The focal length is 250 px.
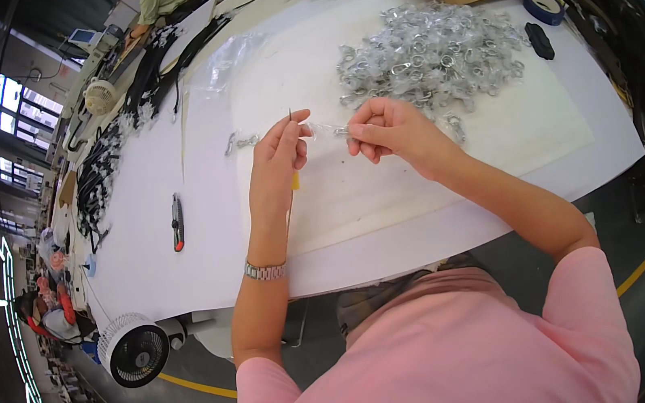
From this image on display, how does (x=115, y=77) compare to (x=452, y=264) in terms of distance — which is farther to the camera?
(x=115, y=77)

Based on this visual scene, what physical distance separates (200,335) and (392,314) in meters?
0.836

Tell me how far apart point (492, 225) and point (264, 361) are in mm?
402

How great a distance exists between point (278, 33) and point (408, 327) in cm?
73.6

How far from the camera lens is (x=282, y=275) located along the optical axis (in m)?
0.357

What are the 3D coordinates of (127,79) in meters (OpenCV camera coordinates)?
(-1.160, -0.714, 0.989)

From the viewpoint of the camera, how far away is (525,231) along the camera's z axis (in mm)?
247

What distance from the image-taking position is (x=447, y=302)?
314 millimetres

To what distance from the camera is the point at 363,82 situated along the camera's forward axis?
1.353ft

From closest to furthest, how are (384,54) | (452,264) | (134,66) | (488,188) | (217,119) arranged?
(488,188) → (384,54) → (452,264) → (217,119) → (134,66)

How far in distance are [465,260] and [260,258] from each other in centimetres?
40.9

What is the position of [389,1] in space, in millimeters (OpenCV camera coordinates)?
(166, -502, 455)

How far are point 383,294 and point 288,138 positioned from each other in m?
0.356

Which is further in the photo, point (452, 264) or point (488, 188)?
point (452, 264)

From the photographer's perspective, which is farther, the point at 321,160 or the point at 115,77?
the point at 115,77

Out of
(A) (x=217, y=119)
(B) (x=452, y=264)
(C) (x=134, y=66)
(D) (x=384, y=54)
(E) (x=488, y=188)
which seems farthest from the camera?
(C) (x=134, y=66)

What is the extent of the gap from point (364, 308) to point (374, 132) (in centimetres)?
35.6

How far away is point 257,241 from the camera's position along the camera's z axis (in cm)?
33.5

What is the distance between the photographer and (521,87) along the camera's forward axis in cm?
31.1

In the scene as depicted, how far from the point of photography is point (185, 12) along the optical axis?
1.053m

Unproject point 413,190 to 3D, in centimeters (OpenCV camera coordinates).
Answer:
(13.7, -1.7, 35.8)

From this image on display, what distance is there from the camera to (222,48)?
0.625 meters

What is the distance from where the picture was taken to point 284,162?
329 mm
